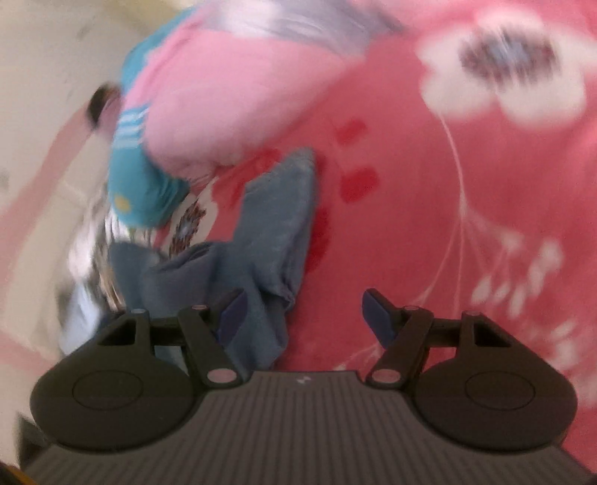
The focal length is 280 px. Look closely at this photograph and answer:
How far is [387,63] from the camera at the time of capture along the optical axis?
0.345 metres

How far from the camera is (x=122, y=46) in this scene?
132.0cm

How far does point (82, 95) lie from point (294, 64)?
1.512m

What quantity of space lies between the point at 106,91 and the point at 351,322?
4.671 feet

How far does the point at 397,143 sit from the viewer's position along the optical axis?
0.881 feet

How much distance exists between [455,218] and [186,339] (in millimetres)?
192

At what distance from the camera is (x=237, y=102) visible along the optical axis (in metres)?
0.380

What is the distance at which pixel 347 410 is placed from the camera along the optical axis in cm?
4.7

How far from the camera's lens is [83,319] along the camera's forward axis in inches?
22.11

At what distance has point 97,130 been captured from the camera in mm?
1030

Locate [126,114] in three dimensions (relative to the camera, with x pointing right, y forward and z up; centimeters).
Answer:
(-35.1, 43.6, 23.3)

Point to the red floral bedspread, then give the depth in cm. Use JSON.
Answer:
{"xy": [429, 224], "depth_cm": 20.1}

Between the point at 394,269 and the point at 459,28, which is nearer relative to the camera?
the point at 394,269

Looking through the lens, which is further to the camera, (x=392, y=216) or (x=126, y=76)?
(x=126, y=76)

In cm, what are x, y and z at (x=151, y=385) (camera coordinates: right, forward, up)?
(-3.5, 5.0, -3.5)

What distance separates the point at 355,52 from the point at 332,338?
0.410m

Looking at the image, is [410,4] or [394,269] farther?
[410,4]

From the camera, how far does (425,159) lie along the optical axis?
23.3cm
